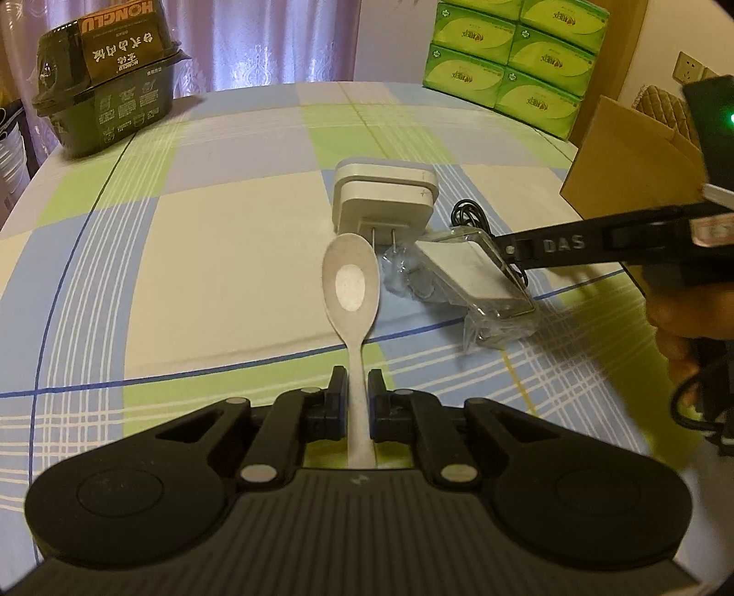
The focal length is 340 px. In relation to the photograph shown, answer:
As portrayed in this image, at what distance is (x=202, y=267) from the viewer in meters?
0.204

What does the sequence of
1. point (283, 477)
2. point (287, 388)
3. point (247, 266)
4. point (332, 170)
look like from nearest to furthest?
point (283, 477)
point (287, 388)
point (247, 266)
point (332, 170)

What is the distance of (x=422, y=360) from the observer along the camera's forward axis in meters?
0.183

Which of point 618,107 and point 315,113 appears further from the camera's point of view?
point 315,113

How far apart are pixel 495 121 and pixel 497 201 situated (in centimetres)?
24.5

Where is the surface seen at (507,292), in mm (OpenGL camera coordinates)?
(78, 1, -177)

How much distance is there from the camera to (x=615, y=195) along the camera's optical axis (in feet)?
0.831

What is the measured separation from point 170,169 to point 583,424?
0.389 metres

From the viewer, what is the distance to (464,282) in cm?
16.7

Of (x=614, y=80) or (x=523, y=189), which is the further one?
(x=614, y=80)

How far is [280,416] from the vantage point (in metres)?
0.084

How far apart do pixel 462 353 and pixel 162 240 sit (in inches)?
8.51

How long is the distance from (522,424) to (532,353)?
0.131 meters

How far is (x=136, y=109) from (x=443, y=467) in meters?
0.457

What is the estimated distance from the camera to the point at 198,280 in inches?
7.76

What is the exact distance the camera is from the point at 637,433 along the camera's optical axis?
158mm

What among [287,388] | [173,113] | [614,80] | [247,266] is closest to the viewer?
[287,388]

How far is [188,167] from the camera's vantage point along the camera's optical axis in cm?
27.7

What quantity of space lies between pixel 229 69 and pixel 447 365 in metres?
1.330

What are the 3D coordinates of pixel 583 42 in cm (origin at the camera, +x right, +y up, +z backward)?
(32.5, 37.5, -32.1)

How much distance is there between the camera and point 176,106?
14.89 inches

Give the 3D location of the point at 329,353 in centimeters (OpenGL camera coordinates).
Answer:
(-1.9, -3.1, -17.9)

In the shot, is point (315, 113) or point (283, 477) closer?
point (283, 477)
